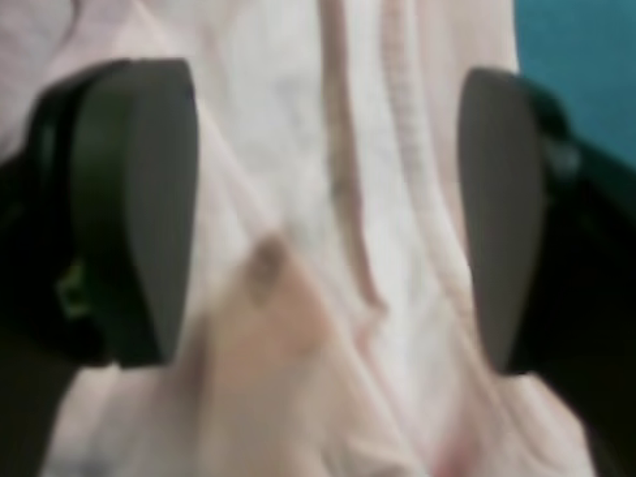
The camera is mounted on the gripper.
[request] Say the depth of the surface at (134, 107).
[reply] 8.4 cm
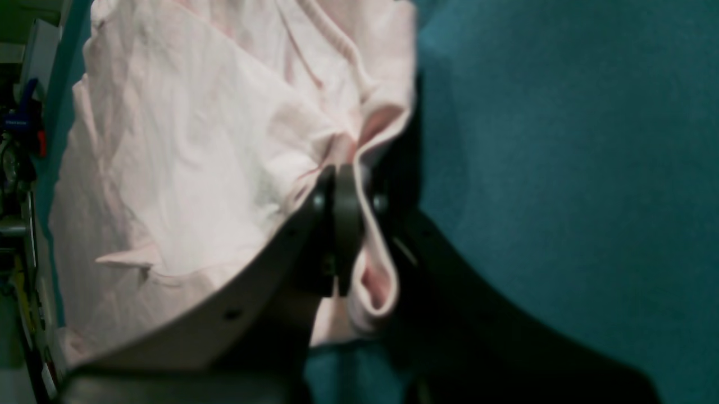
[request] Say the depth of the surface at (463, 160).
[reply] 12.0 cm
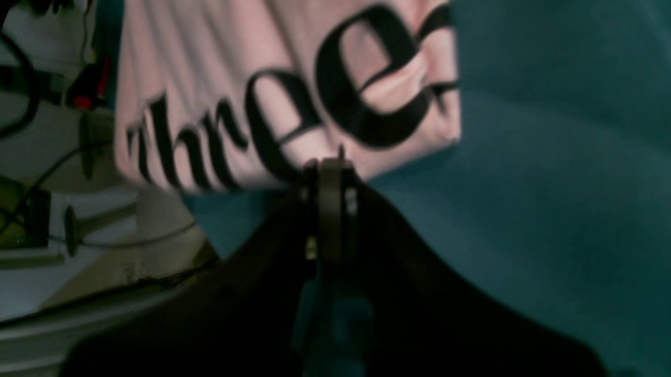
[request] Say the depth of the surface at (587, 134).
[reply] 7.4 cm
